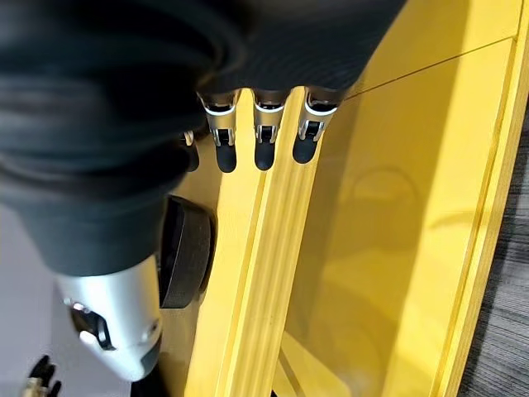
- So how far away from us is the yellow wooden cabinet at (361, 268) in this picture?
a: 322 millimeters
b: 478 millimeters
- b
